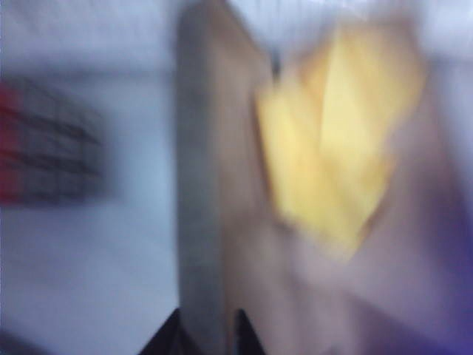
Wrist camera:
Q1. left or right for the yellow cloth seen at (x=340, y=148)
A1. Right

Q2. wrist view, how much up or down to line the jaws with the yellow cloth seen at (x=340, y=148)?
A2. 0.015 m up

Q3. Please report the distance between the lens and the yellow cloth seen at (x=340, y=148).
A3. Around 0.158 m

